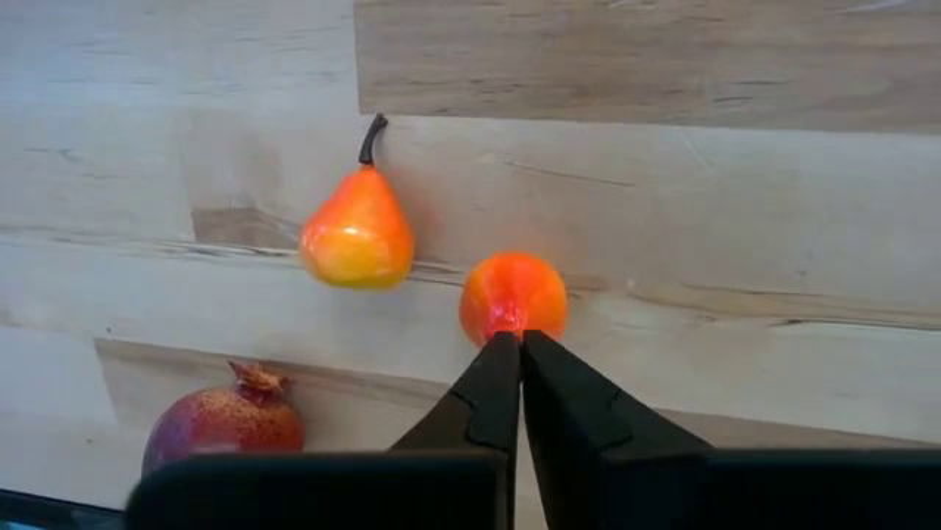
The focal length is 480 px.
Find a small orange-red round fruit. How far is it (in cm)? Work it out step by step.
Location: (515, 302)
Opposite edges: (461, 302), (564, 292)
Size in the image = √((564 − 461)² + (302 − 292)²) = 103 px
Real size ≈ 2.9 cm
Depth = focal length × real size ÷ size in the image = 480 × 2.9 ÷ 103 = 13.5 cm
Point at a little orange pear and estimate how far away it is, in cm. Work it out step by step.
Location: (358, 240)
Opposite edges: (336, 188), (414, 240)
Size in the image = √((414 − 336)² + (240 − 188)²) = 94 px
Real size ≈ 2.5 cm
Depth = focal length × real size ÷ size in the image = 480 × 2.5 ÷ 94 = 12.8 cm
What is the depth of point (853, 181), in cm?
12.2
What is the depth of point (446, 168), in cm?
14.0
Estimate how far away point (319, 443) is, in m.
0.19
